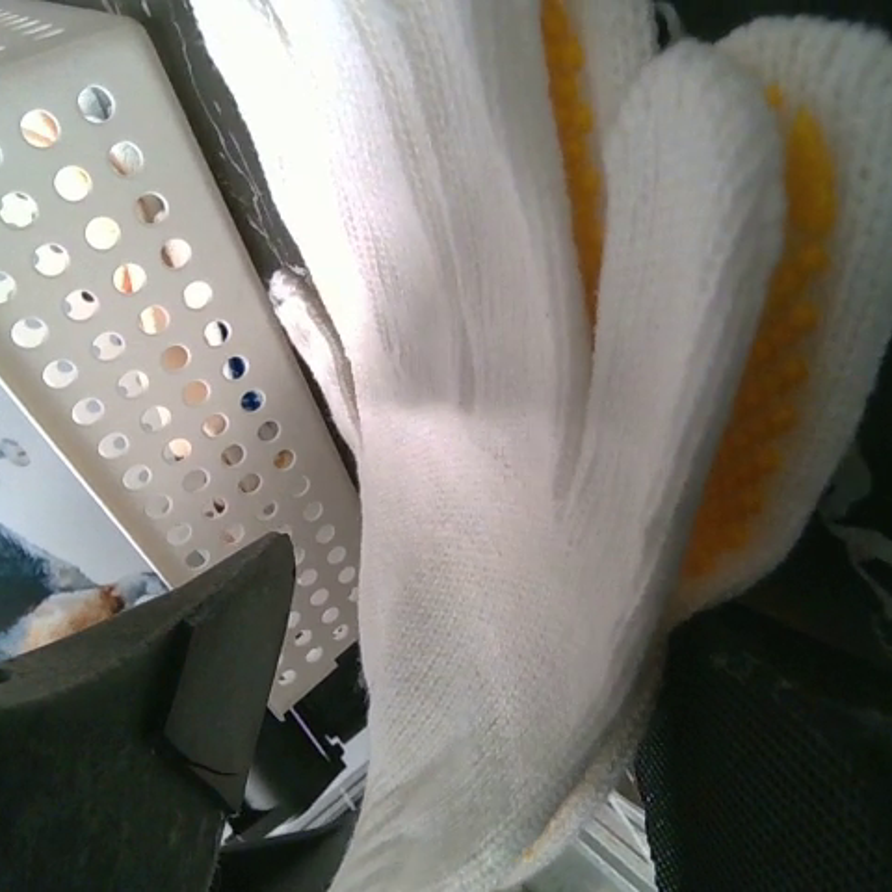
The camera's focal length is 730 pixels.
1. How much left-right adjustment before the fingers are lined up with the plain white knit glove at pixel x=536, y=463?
right by 1.4 cm
